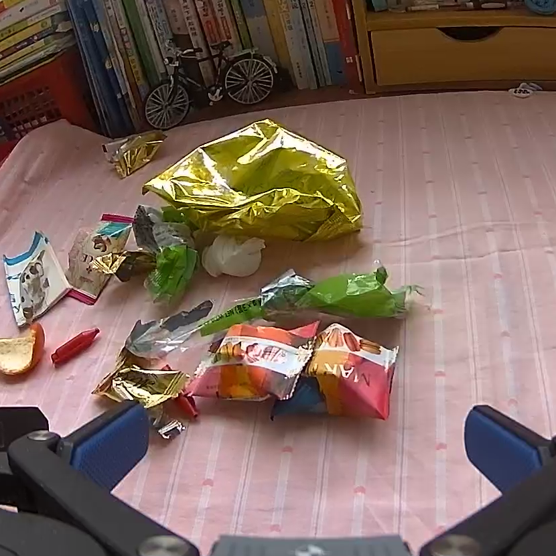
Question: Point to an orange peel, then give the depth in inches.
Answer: column 15, row 354, 14 in

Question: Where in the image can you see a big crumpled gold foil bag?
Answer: column 264, row 180

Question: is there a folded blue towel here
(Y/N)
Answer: N

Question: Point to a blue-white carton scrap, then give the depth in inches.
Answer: column 30, row 280, 17 in

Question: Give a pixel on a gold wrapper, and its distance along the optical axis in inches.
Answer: column 139, row 385, 12 in

